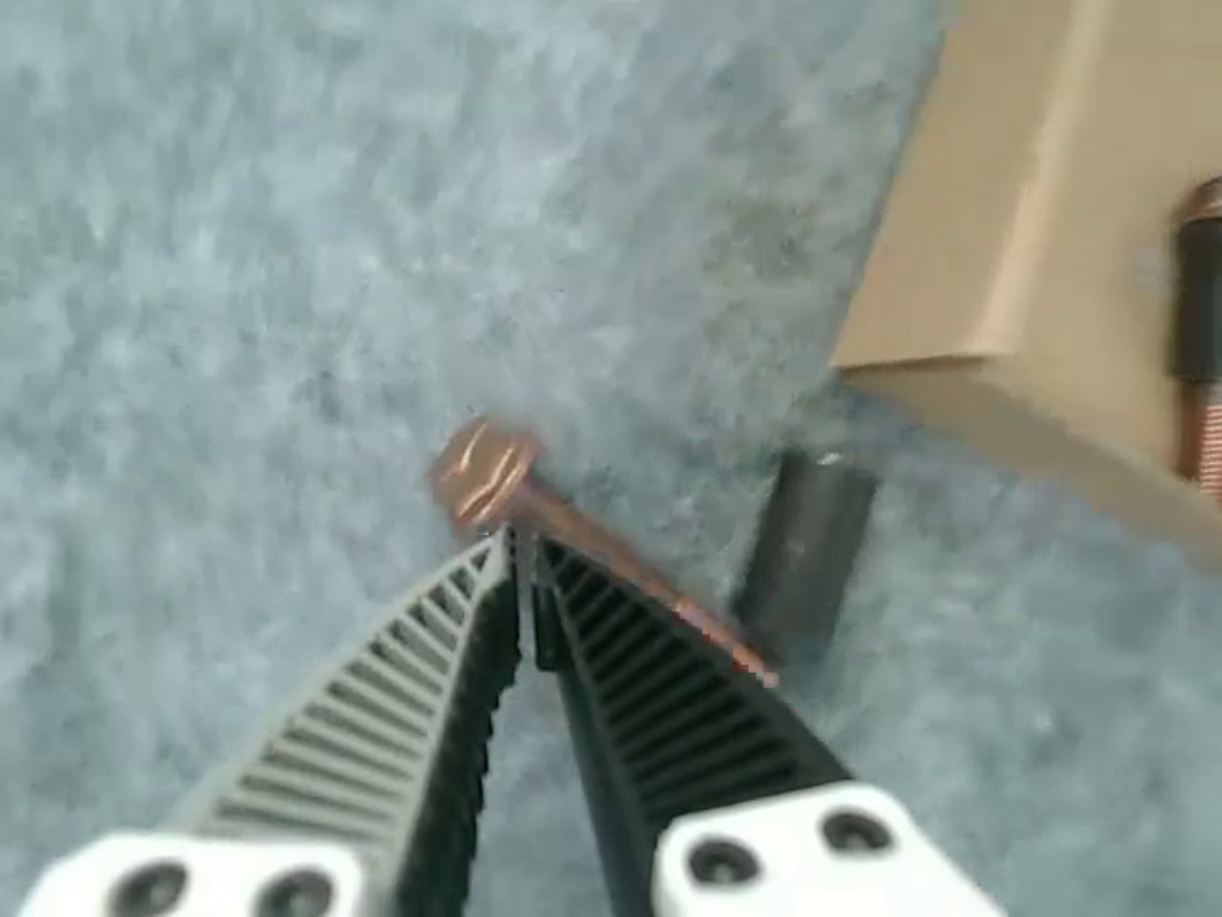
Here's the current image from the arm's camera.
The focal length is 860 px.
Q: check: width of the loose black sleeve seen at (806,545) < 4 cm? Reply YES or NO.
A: YES
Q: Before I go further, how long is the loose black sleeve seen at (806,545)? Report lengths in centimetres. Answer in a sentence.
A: The longest visible dimension of the loose black sleeve seen at (806,545) is 3.9 cm.
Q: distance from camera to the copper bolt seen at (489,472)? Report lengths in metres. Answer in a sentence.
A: The camera sees the copper bolt seen at (489,472) at a depth of 0.133 m.
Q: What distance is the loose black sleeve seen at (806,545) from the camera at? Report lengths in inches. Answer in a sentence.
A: The loose black sleeve seen at (806,545) appears at a camera distance of 6.0 in.
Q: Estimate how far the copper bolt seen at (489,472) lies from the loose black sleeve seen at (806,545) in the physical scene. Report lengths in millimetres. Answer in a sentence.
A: Taking depth into account, the loose black sleeve seen at (806,545) and the copper bolt seen at (489,472) are 58 mm apart.
